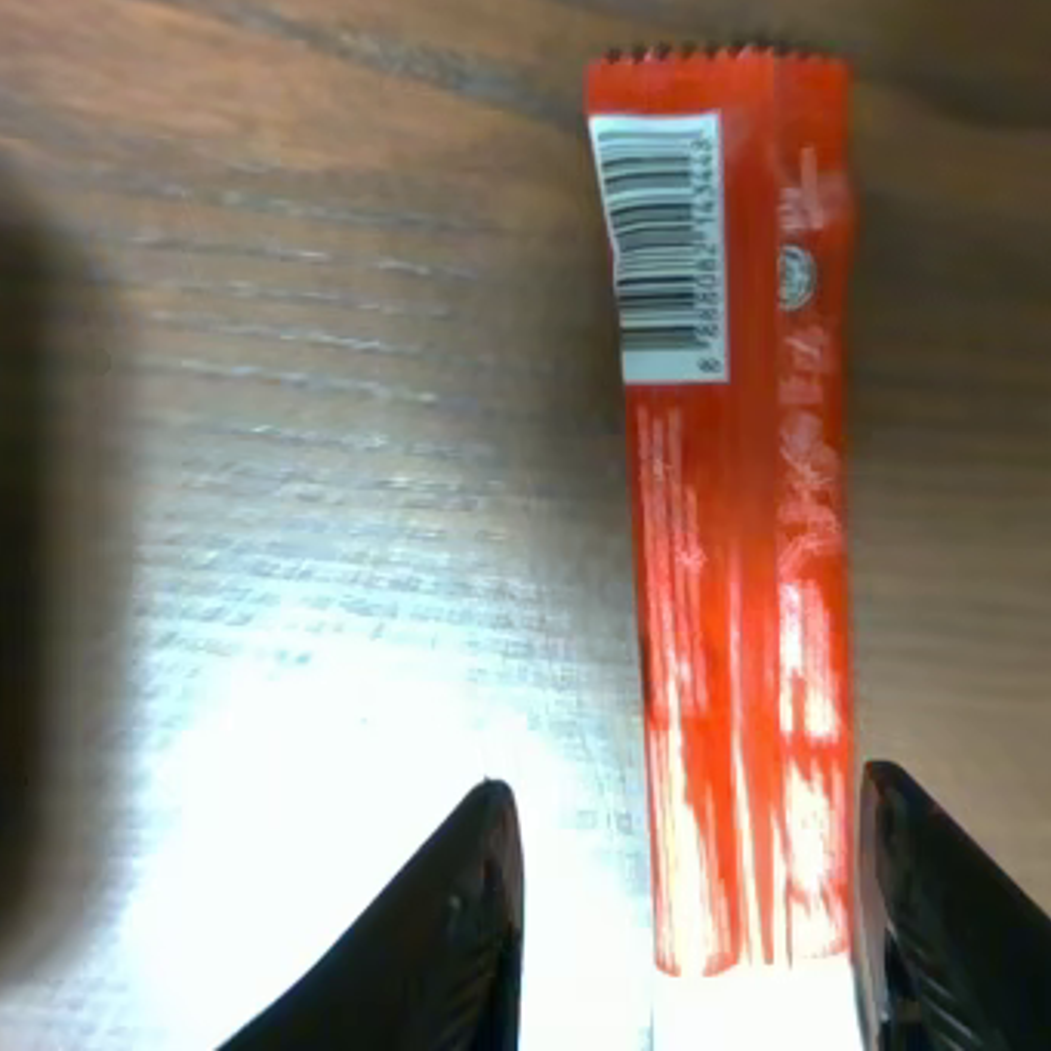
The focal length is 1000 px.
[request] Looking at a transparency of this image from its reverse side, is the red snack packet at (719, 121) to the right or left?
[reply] left
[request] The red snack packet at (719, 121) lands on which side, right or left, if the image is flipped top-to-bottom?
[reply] right
